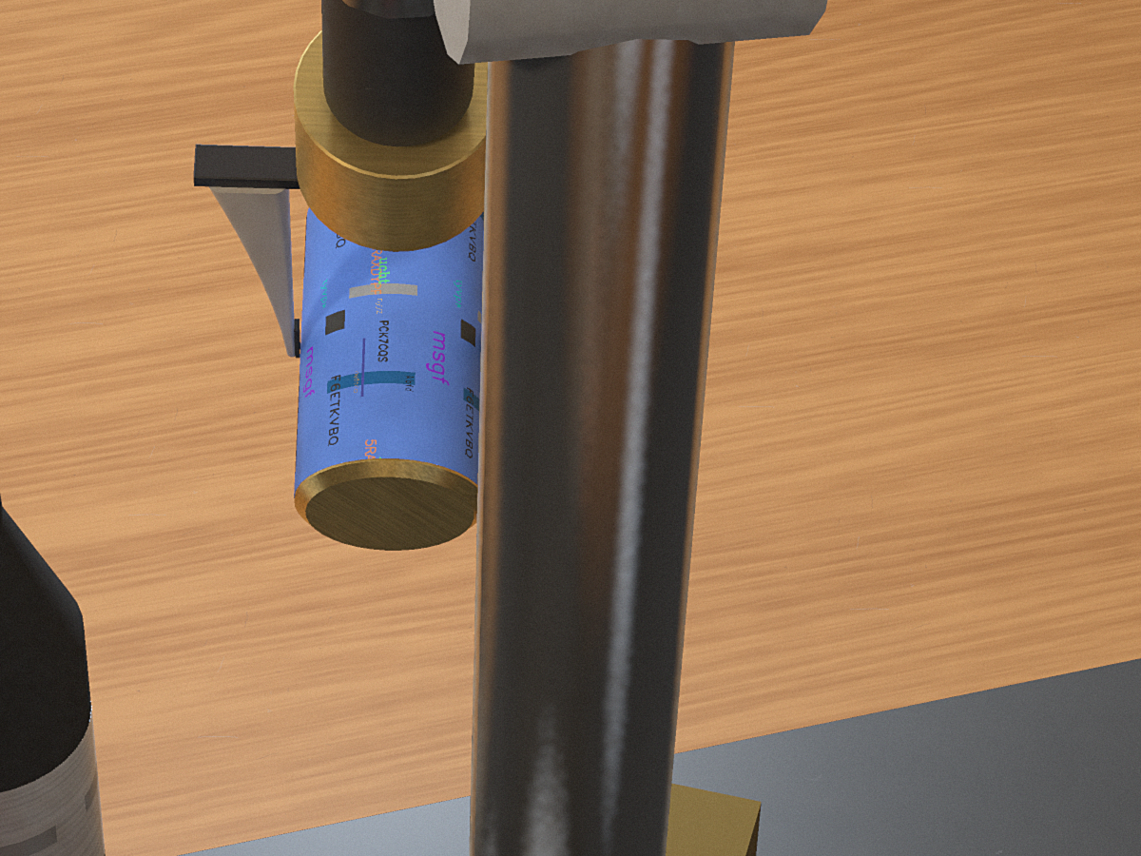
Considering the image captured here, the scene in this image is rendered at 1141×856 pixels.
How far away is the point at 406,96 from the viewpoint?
940mm

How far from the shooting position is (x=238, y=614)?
2.22 metres

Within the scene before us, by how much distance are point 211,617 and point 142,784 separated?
163 mm

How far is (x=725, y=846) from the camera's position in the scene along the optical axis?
1.17 m

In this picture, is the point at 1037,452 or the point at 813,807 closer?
the point at 813,807

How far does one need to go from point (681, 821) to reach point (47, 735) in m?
0.26

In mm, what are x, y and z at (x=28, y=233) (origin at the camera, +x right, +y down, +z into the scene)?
(-432, -155, 2552)

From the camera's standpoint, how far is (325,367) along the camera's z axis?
109.9 cm

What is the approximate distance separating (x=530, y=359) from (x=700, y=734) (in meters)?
1.45

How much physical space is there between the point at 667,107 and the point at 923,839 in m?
0.63

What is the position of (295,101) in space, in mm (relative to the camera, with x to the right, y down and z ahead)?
(-84, -99, 973)

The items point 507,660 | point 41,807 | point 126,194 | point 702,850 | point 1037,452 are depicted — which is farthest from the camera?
point 126,194

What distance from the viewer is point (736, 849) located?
1.17m

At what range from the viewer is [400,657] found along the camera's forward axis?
7.180 feet

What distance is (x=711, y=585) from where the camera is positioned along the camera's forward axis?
2254 mm

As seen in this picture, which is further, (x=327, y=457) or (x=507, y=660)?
(x=327, y=457)

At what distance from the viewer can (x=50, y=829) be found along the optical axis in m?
1.07
